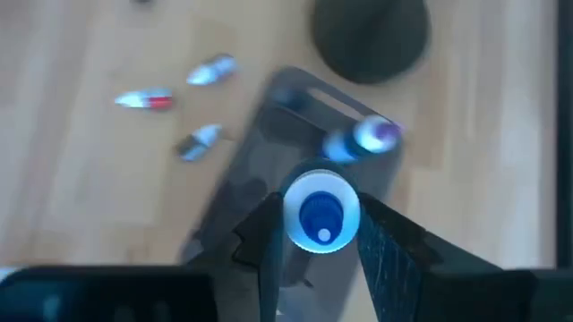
1. closer one? the blue-capped bottle located at 321,215 / pixel 535,88
The blue-capped bottle located at 321,215.
2. Say the depth of pixel 38,171.
0.260 metres.
3. Estimate the real-world distance between pixel 210,143 and the blue-capped bottle located at 321,215.
0.232 metres.
4. Could you check if pixel 262,29 is closer to the camera than 0.6 metres?
Yep.
5. Does pixel 100,148 or pixel 485,175 sit farther from the camera?
Pixel 485,175.
6. Work out how far pixel 210,143 is from the camera's viewpoint.
0.301 metres.
7. camera to pixel 201,260 distance pls
0.061 metres.
